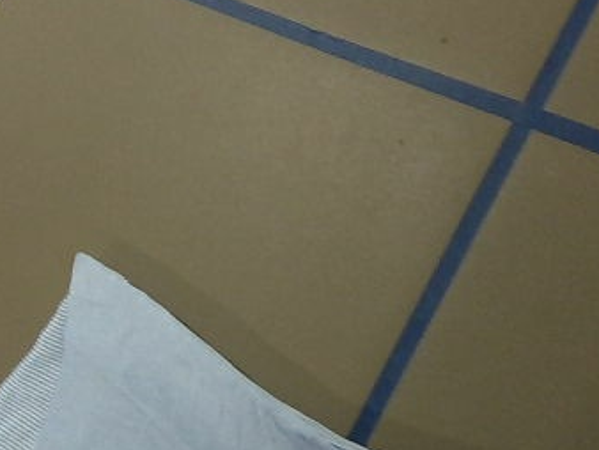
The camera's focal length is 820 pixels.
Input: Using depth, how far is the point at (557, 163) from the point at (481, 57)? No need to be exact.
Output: approx. 3 in
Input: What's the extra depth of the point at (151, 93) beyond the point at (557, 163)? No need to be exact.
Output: approx. 5 in
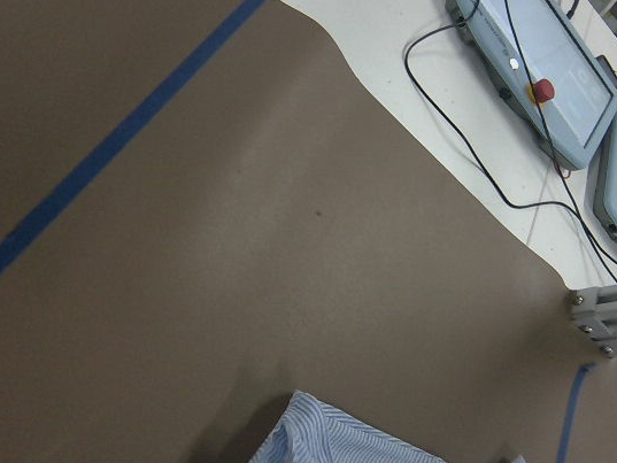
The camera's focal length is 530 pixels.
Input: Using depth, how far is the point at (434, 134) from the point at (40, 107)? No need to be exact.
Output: approx. 17 in
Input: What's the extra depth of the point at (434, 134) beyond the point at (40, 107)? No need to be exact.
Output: approx. 13 in
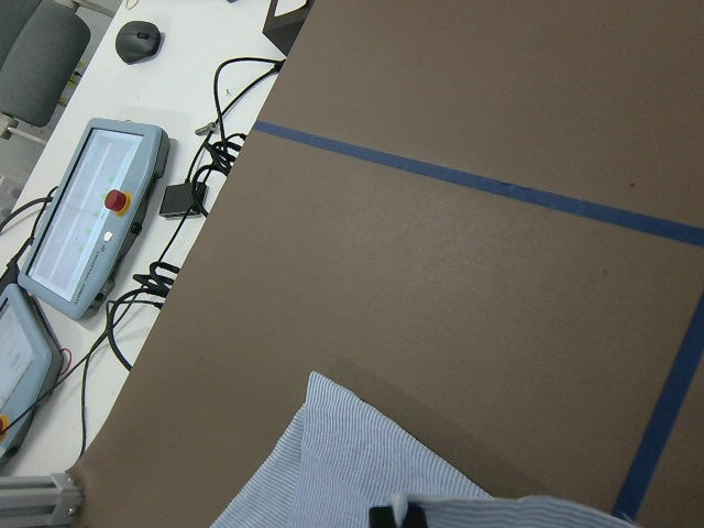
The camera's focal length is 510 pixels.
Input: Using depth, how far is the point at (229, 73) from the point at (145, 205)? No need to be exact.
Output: approx. 9 in
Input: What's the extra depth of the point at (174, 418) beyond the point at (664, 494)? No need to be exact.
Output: approx. 7 in
